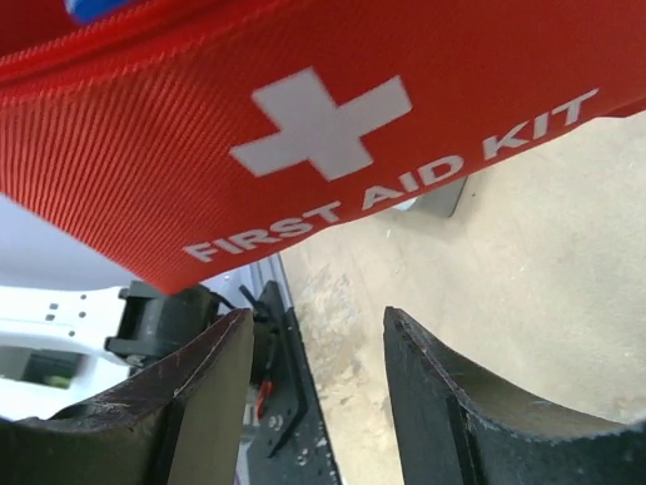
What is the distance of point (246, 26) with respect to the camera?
0.331ft

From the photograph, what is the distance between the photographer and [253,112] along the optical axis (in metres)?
0.121

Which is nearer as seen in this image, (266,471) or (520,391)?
(520,391)

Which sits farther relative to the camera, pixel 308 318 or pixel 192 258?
pixel 308 318

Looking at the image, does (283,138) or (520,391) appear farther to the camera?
(283,138)

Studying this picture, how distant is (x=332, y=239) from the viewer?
0.473 metres

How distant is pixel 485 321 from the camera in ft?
0.859

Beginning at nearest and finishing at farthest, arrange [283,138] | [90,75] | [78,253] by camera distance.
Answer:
[90,75] → [283,138] → [78,253]

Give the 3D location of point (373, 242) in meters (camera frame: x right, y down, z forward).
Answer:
(0.041, 0.000, 0.399)

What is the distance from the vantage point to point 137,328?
42.1 centimetres

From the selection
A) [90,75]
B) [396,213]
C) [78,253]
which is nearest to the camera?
[90,75]

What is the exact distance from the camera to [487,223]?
285 mm

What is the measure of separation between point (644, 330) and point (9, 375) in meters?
3.016

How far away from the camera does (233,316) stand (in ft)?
0.432

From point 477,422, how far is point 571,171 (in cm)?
21.4

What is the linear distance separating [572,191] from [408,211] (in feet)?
0.463

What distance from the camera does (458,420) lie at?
70 millimetres

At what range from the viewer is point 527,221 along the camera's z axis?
25.6 cm

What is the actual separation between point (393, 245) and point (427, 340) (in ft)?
0.853

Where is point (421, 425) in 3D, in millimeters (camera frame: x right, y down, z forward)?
(19, 35, 93)

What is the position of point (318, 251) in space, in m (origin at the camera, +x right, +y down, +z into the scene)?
(-0.004, 0.009, 0.497)

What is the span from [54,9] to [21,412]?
9.294 ft

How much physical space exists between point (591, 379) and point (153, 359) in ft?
1.102
